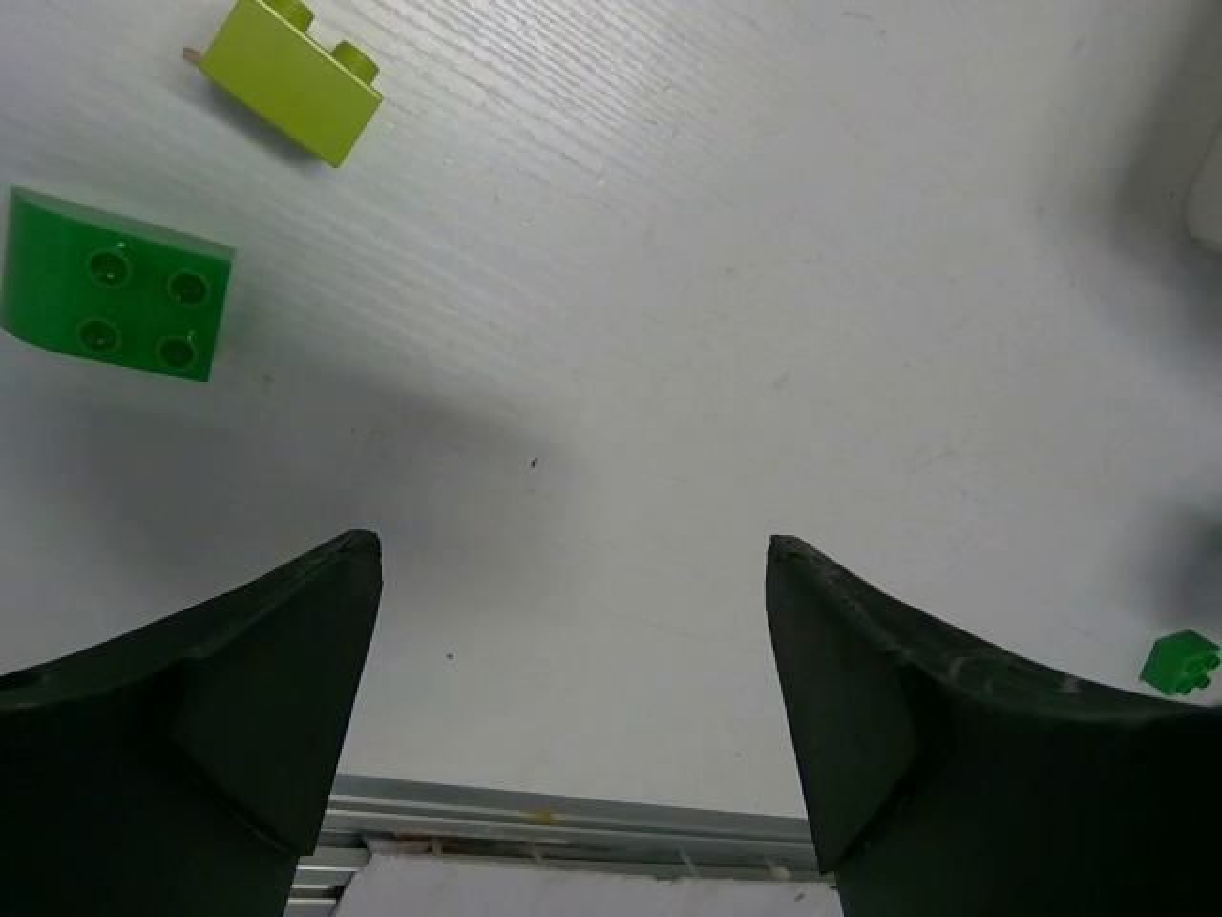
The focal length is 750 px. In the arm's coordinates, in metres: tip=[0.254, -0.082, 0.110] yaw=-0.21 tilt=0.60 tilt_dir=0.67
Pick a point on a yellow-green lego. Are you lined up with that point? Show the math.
Yellow-green lego: at (312, 90)
Where the gripper would land, going straight down: (456, 396)
Error right in the image ≈ -0.032 m
Error up in the image ≈ 0.084 m
Image right, in the arm's axes = (cos(yaw), sin(yaw)) = (cos(-0.21), sin(-0.21)) = (0.978, -0.208)
Image up, in the arm's axes = (-sin(yaw), cos(yaw)) = (0.208, 0.978)
Move = error right × image right + error up × image up = -0.032 × (0.978, -0.208) + 0.084 × (0.208, 0.978) = (-0.014, 0.089) m
Goal = tip + move = (0.254, -0.082) + (-0.014, 0.089) = (0.240, 0.007) m
Distance to move = √((-0.014)² + 0.089²) = 0.090 m
Lined up (within 0.02 m)? 0.090 ≥ 0.02, so no
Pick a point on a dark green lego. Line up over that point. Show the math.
Dark green lego: at (107, 287)
Where the gripper would land, going straight down: (456, 396)
Error right in the image ≈ -0.082 m
Error up in the image ≈ 0.044 m
Image right, in the arm's axes = (cos(yaw), sin(yaw)) = (cos(-0.21), sin(-0.21)) = (0.978, -0.208)
Image up, in the arm's axes = (-sin(yaw), cos(yaw)) = (0.208, 0.978)
Move = error right × image right + error up × image up = -0.082 × (0.978, -0.208) + 0.044 × (0.208, 0.978) = (-0.071, 0.060) m
Goal = tip + move = (0.254, -0.082) + (-0.071, 0.060) = (0.183, -0.022) m
Distance to move = √((-0.071)² + 0.060²) = 0.093 m
Lined up before moving (within 0.02 m)? 0.093 ≥ 0.02, so no
